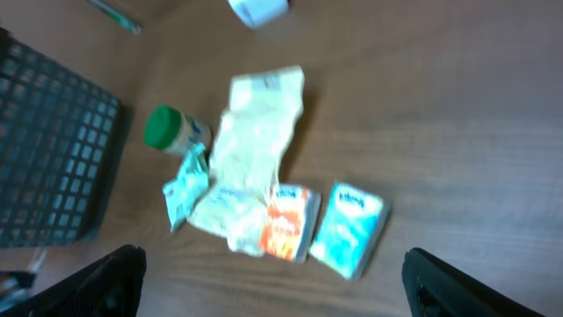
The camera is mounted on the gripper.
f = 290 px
What is the camera-relative position of the green lid, in millimetres, with the axes x right, y down, z forward?
=> (-163, -53, 407)
